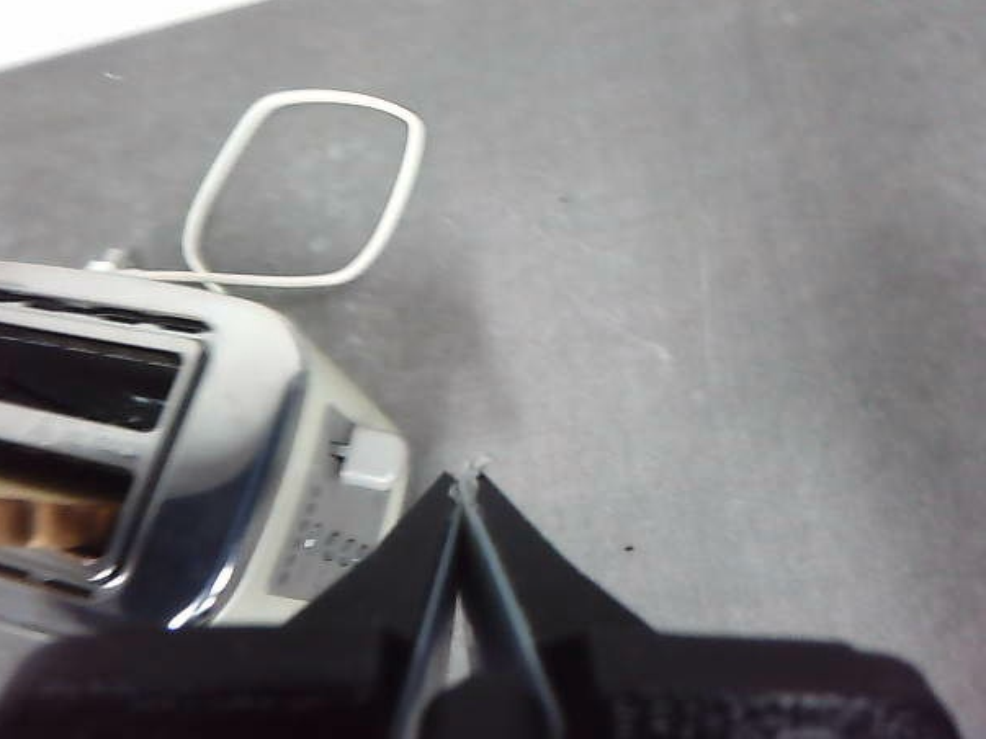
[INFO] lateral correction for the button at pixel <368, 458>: left
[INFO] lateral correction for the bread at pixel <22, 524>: left
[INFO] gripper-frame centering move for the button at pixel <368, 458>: left by 4.8cm, then down by 9.8cm
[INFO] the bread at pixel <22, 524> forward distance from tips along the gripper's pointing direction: 12.0cm
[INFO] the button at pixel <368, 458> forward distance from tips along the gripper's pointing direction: 17.9cm
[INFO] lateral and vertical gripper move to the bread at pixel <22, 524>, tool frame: left by 17.0cm, then down by 9.1cm
